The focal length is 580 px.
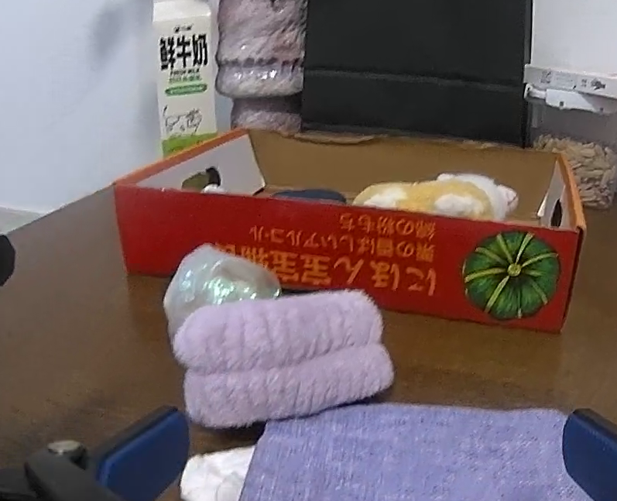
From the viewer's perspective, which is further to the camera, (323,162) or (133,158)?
(133,158)

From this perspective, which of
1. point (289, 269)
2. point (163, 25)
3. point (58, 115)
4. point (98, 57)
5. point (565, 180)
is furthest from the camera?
point (58, 115)

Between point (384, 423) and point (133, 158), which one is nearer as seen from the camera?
point (384, 423)

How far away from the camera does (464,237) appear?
32.8 cm

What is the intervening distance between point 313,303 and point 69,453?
0.627ft

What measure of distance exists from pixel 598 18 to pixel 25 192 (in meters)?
1.077

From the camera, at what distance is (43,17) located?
3.053 feet

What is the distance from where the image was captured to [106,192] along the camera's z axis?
25.61 inches

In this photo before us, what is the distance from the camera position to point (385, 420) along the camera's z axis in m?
0.252

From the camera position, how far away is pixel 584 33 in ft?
1.953

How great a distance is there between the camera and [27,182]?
1.088m

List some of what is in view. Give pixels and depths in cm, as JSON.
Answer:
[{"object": "shiny iridescent pouch", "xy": [218, 283], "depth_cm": 29.5}, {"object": "yellow plush toy", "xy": [439, 194], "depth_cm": 37.2}, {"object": "red cardboard box", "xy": [346, 252], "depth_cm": 36.1}, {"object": "flat purple cloth", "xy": [423, 482], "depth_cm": 21.4}, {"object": "rolled lilac towel", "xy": [284, 365], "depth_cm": 25.5}]

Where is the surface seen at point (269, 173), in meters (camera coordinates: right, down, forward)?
(-0.042, -0.082, 0.613)

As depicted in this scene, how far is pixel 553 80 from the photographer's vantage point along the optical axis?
0.542 meters

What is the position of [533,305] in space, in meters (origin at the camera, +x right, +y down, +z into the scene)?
(0.136, 0.033, 0.330)

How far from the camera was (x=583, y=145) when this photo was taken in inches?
21.78

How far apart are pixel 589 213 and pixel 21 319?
0.537 metres
